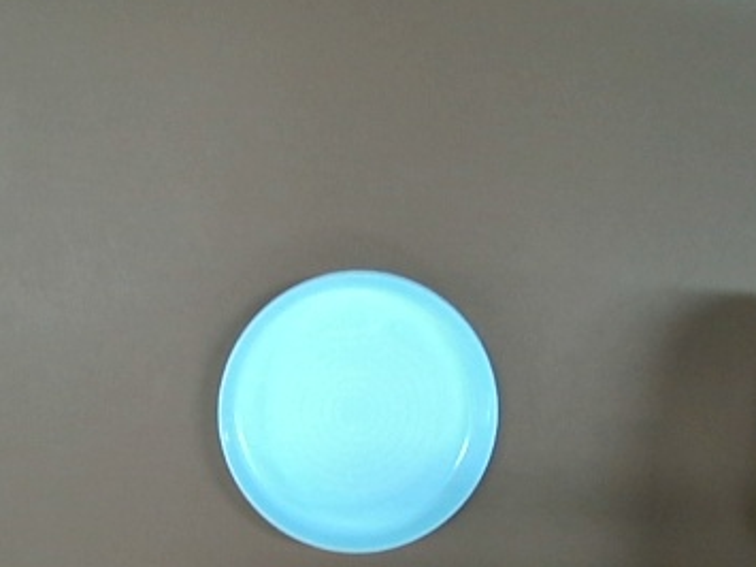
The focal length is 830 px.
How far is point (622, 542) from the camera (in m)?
0.578
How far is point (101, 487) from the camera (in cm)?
56.3
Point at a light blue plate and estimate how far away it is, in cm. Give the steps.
Position in the image: (360, 399)
Edge pixels: (358, 271), (358, 553)
Apparent size = 553 - 271 = 282 px
Actual size ≈ 18.8 cm
Distance from the camera = focal length * actual size / apparent size = 830 * 18.8 / 282 = 55.3 cm
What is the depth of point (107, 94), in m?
0.549
